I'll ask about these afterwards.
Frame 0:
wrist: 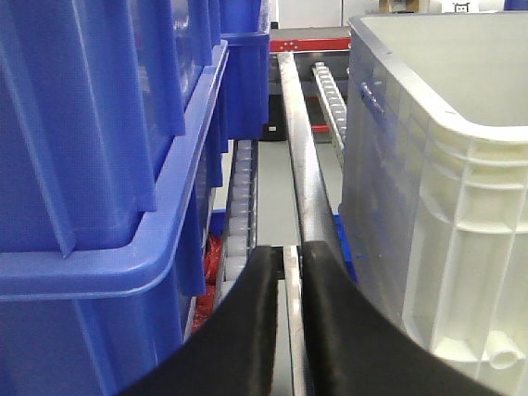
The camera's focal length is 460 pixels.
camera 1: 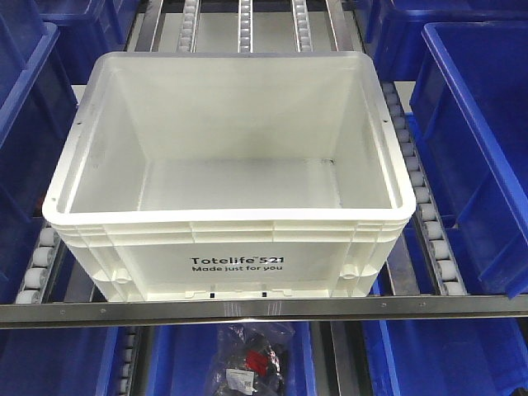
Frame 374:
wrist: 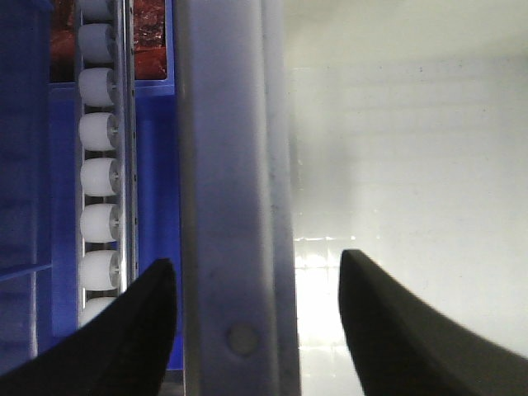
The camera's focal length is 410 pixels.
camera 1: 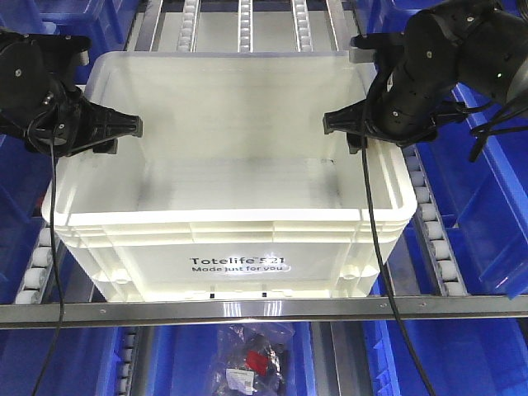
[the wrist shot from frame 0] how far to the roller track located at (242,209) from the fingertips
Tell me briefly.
It measures 42.5 cm.
